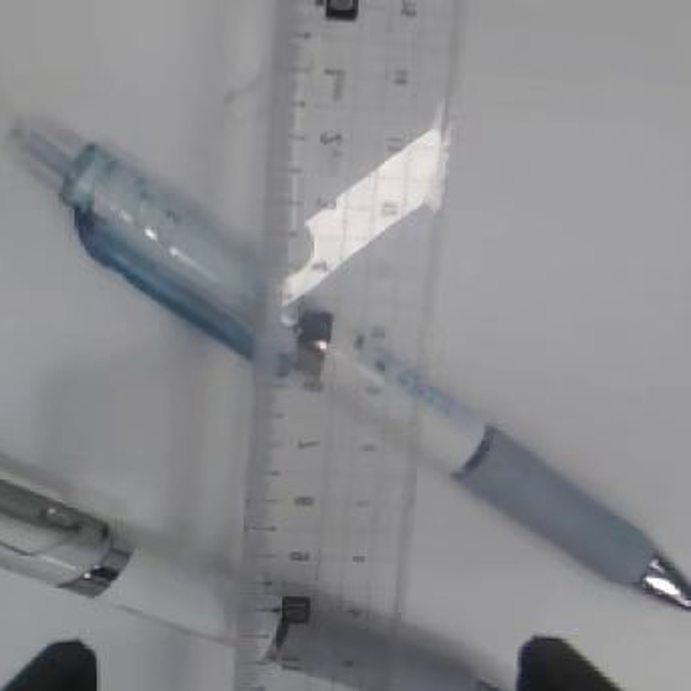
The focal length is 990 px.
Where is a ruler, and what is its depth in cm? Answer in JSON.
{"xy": [361, 69], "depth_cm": 16.4}
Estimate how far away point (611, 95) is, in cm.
17.0
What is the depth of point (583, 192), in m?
0.173
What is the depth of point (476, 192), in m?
0.173
